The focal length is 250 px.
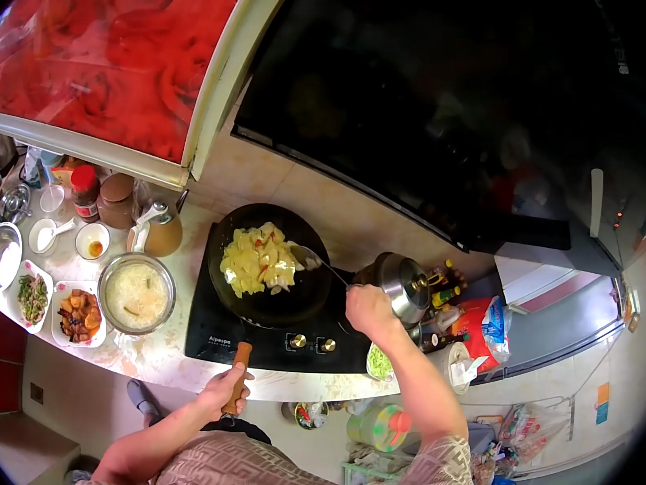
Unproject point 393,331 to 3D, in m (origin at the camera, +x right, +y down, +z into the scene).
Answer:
(0.115, 0.142, 0.370)

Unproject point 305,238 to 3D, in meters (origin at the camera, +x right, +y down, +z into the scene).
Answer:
(-0.050, -0.012, 0.689)

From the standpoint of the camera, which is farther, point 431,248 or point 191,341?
point 431,248

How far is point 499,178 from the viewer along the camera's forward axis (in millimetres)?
786

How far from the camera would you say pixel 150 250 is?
1.798 ft

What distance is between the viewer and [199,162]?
201mm

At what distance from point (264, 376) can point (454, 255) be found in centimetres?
87.5

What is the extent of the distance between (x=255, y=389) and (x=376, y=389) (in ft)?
1.39

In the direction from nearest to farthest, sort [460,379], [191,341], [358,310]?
[358,310]
[191,341]
[460,379]

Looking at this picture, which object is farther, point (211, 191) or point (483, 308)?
point (483, 308)

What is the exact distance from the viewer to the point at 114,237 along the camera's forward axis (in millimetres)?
536

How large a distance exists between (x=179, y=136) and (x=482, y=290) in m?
1.18

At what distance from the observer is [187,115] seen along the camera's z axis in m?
0.14

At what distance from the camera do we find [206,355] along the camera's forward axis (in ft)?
1.74

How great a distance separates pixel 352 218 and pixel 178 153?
0.69 meters

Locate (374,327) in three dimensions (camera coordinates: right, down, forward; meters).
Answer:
(0.083, 0.136, 0.378)

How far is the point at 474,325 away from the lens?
77.8 cm

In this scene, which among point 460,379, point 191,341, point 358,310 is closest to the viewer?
point 358,310

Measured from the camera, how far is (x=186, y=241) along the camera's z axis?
0.65 meters

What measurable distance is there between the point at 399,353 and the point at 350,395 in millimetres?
471

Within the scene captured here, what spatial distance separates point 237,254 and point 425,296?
55.3cm

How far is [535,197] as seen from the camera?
0.73 m

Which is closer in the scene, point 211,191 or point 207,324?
point 207,324
